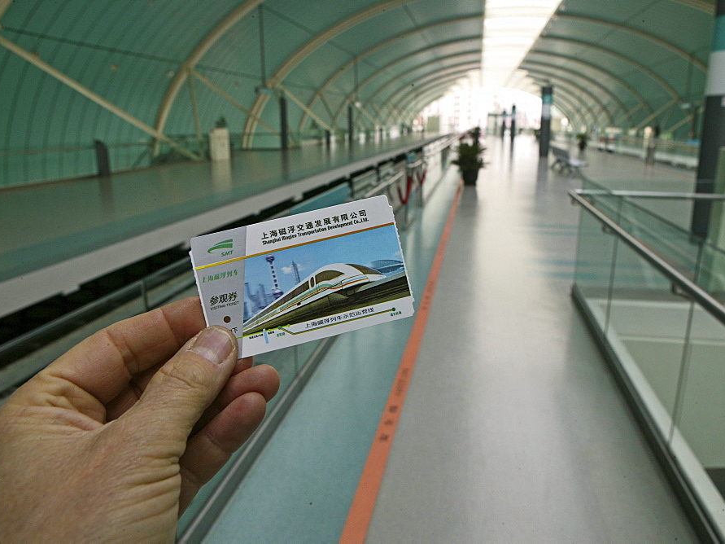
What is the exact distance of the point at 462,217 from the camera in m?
11.5

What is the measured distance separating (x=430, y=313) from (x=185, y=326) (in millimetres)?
4774

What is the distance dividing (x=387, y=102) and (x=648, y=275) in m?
53.4

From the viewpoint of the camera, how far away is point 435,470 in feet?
10.7

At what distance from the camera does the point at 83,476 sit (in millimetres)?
933

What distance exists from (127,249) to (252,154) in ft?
53.5

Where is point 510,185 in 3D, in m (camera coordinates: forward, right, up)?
(17.26, 4.87, 2.85)

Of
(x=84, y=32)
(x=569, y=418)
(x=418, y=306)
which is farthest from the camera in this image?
(x=84, y=32)

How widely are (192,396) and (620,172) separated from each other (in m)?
21.1

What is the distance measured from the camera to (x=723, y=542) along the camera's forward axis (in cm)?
244

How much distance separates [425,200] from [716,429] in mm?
11604

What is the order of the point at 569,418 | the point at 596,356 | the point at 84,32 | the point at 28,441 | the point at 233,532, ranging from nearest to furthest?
1. the point at 28,441
2. the point at 233,532
3. the point at 569,418
4. the point at 596,356
5. the point at 84,32

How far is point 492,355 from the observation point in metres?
4.81

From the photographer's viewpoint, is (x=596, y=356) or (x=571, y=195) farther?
(x=571, y=195)

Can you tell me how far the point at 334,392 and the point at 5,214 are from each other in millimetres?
5791

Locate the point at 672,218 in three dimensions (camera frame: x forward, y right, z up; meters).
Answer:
(7.01, 4.16, 0.72)

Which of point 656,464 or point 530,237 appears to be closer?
point 656,464

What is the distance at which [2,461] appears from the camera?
0.96 metres

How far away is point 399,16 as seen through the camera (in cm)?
2806

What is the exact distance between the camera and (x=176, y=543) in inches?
100

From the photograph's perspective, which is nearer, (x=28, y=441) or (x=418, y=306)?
(x=28, y=441)

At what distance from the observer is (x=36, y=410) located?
105 centimetres

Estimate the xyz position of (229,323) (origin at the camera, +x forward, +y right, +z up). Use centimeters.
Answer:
(116, -29, -11)
